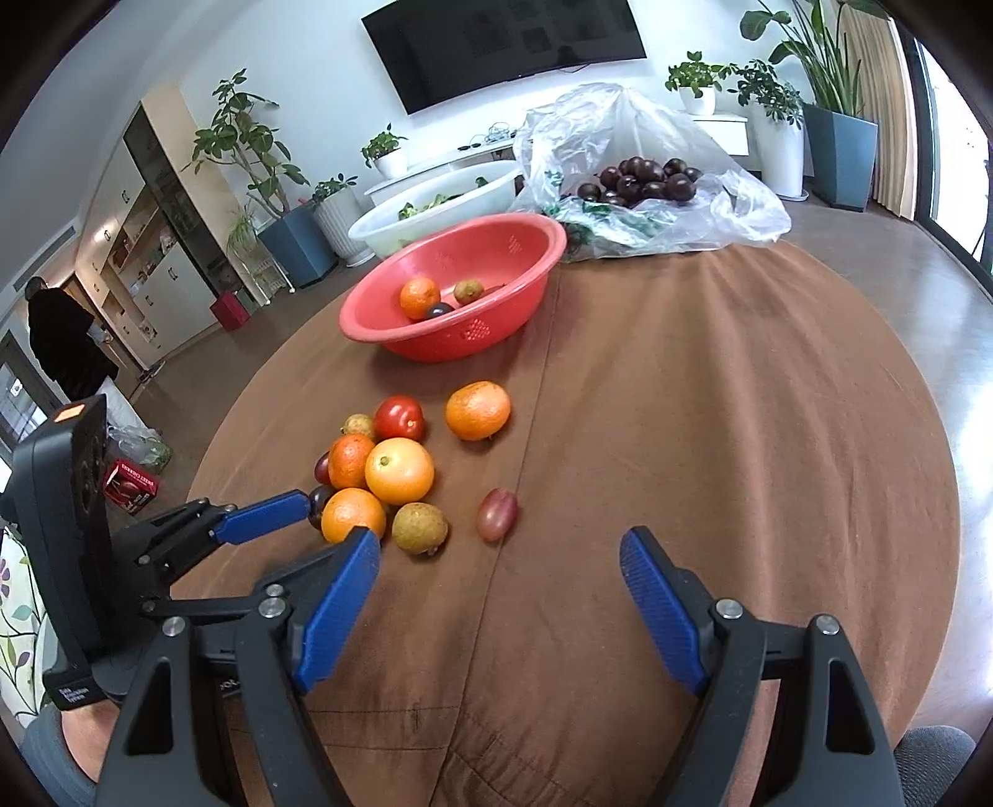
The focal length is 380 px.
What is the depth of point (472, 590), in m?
0.168
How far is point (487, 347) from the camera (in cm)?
28.6
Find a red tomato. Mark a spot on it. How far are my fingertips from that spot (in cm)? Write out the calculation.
Where the fingertips would meet: pixel (501, 535), depth ≈ 12.9 cm
Red tomato: pixel (398, 416), depth ≈ 23.0 cm
Forward = object depth - fingertip depth = 23.0 - 12.9 = 10.1 cm
Right of the fingertips ≈ -6.3 cm
Down from the fingertips ≈ -4.5 cm
Straight-line distance = √(forward² + right² + down²) = √(10.1² + (-6.3)² + (-4.5)²) = 12.7 cm
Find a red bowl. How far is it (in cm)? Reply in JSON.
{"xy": [508, 250], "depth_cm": 33.4}
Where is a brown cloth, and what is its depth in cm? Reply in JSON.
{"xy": [729, 401], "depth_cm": 17.8}
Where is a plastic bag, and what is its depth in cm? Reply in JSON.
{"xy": [594, 127], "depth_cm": 29.2}
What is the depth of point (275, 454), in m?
0.295
